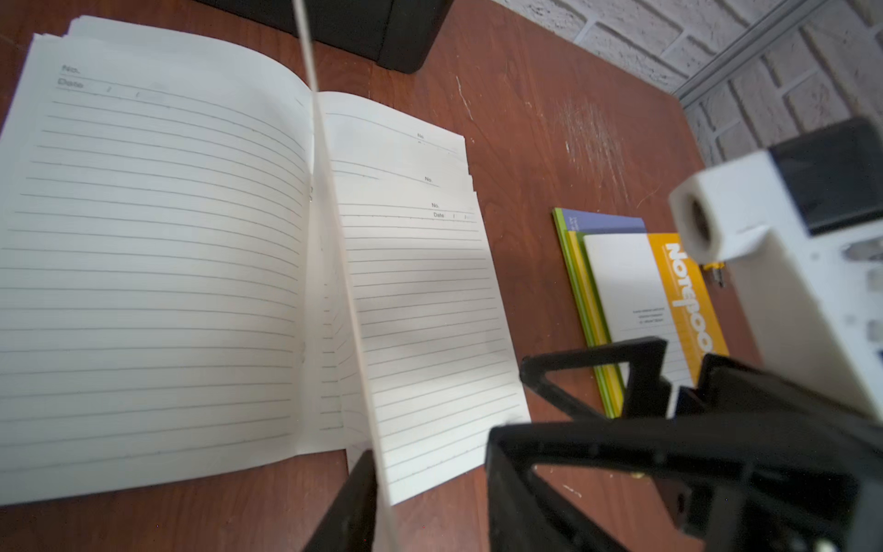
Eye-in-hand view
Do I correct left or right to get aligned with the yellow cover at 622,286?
right
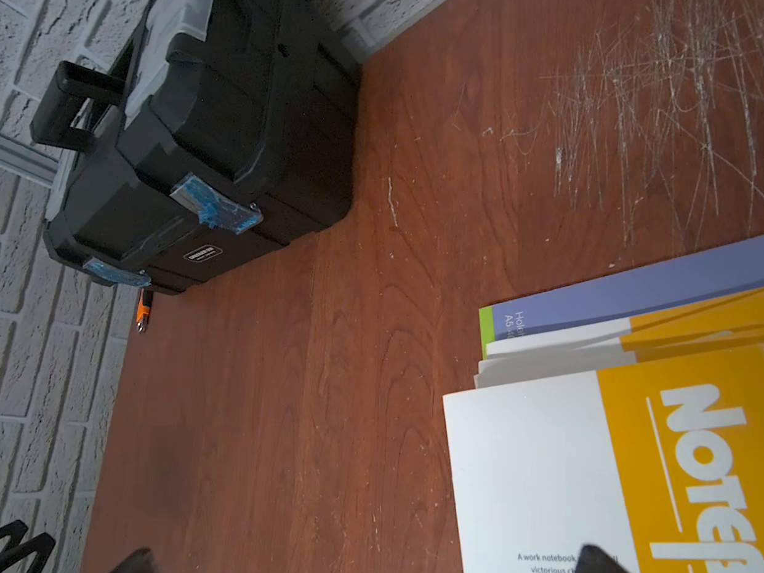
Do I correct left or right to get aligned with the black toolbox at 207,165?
left
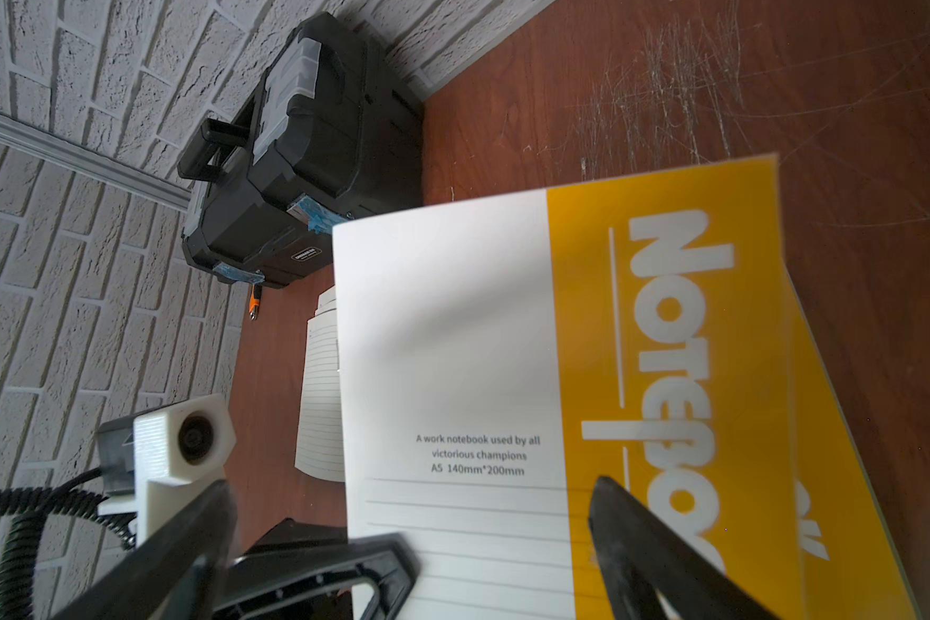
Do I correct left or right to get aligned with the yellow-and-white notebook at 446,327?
right
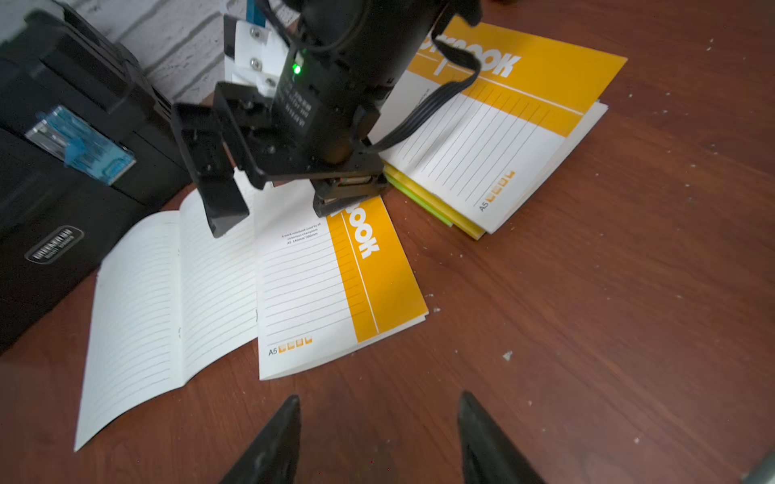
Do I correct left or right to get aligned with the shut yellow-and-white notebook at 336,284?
left
